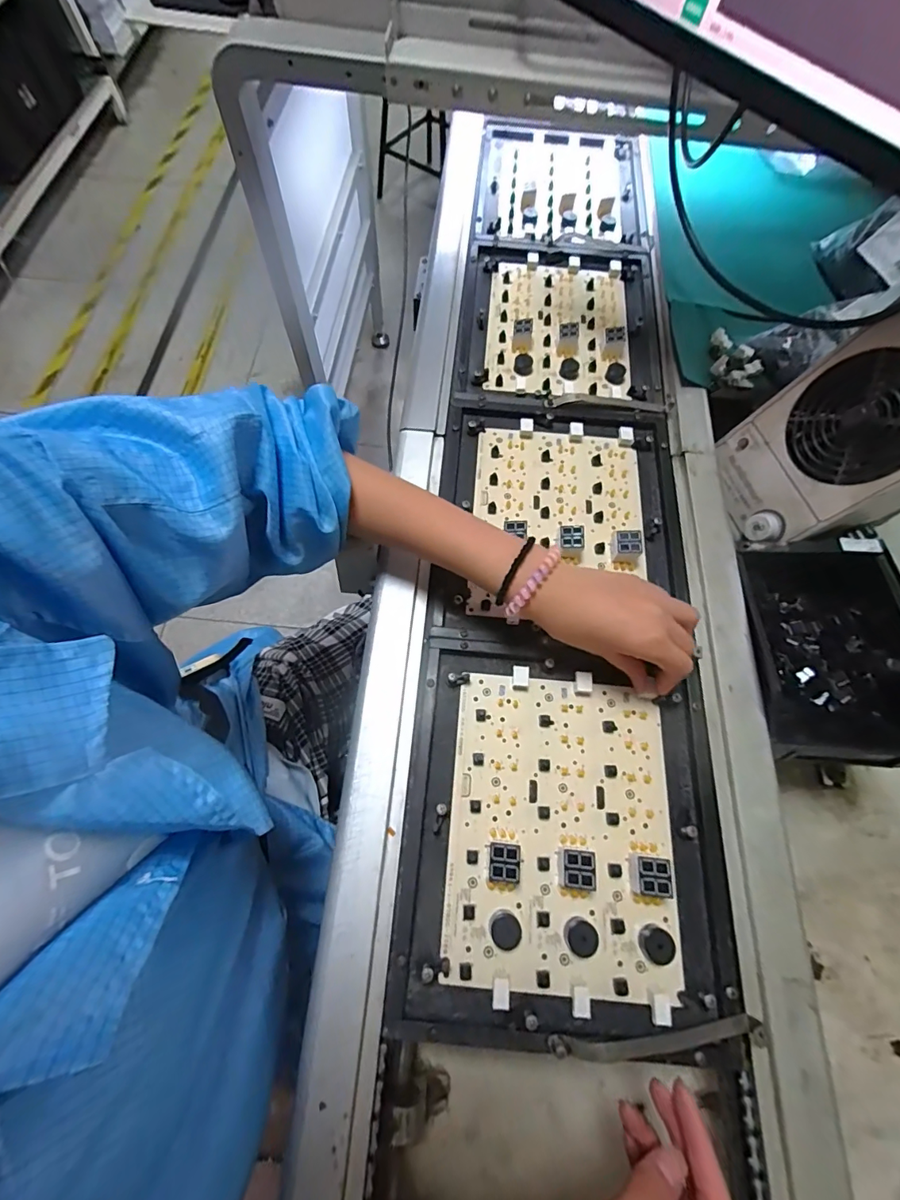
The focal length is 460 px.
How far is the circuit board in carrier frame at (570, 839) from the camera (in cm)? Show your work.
Edge pixels: (548, 640), (548, 1052)
True span ≈ 31.1 cm
Span in pixels = 1052 - 640 = 412 px
Distance = focal length · true span / span in pixels = 460 · 31.1 / 412 = 34.7 cm
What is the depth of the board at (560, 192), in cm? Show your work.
Edge pixels: (479, 181), (642, 194)
True span ≈ 22.8 cm
Span in pixels = √((642 - 479)² + (194 - 181)²) = 164 px
Distance = focal length · true span / span in pixels = 460 · 22.8 / 164 = 64.0 cm
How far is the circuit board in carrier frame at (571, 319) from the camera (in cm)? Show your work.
Edge pixels: (458, 328), (658, 328)
True span ≈ 23.6 cm
Span in pixels = 658 - 458 = 200 px
Distance = focal length · true span / span in pixels = 460 · 23.6 / 200 = 54.3 cm
